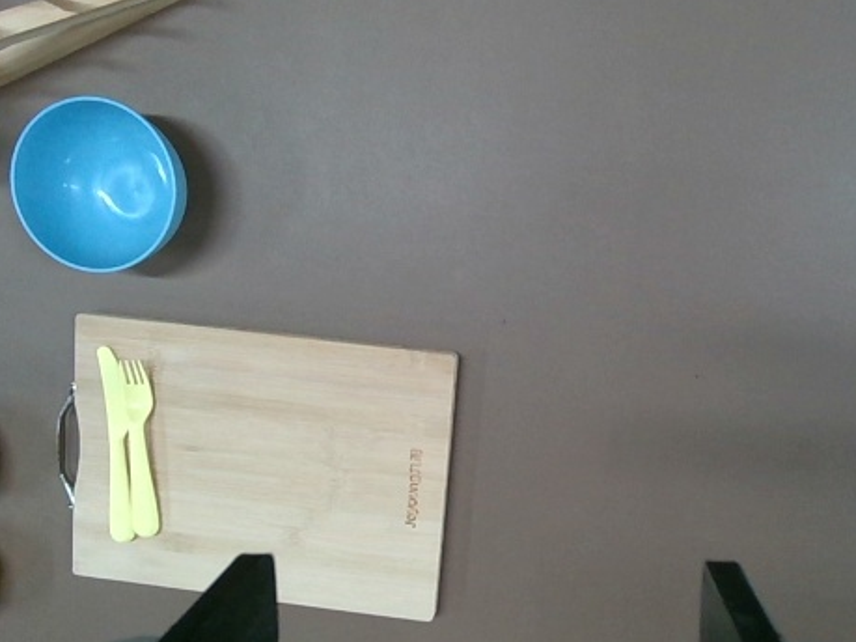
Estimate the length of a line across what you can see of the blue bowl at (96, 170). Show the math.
Actual span ≈ 13.0 cm
Edge pixels: (36, 244), (152, 127)
Span in pixels = √((152 - 36)² + (244 - 127)²) = 165 px
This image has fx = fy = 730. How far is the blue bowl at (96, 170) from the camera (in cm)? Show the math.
Depth = focal length · actual span / span in pixels = 730 · 13.0 / 165 = 57.5 cm
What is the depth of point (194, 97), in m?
0.598
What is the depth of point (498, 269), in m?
0.605
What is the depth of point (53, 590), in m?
0.661
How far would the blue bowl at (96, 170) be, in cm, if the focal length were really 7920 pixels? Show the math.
Depth = focal length · actual span / span in pixels = 7920 · 13.0 / 165 = 624.0 cm
